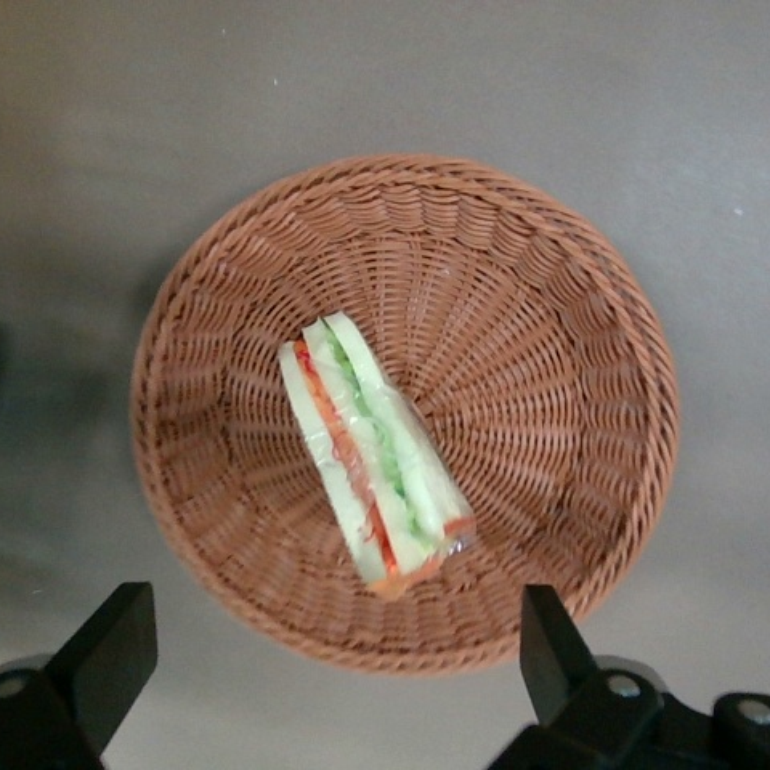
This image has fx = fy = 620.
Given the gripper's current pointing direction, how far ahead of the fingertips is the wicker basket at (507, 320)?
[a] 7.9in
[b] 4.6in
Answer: a
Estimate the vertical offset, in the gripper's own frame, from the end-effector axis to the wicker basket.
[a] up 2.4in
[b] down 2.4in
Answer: a
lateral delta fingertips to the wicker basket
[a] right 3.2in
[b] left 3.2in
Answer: a
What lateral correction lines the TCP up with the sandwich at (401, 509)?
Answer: Right 0.7in
